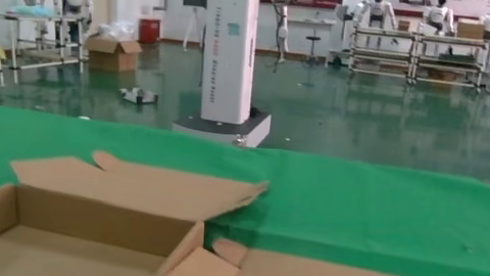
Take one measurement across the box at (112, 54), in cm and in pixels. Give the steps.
True span ≈ 60.9 cm
Endpoints: (89, 52), (137, 58)
Span in the image = √((137 − 89)² + (58 − 52)²) = 48 px
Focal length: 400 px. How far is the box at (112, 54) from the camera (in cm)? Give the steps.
Distance from the camera = focal length × true span ÷ span in the image = 400 × 60.9 ÷ 48 = 507.5 cm
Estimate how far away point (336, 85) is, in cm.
551.0
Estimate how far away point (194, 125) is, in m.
2.54
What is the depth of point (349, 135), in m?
3.59
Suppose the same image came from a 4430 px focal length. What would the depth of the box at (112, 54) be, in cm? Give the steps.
Distance from the camera = focal length × true span ÷ span in the image = 4430 × 60.9 ÷ 48 = 5620.6 cm
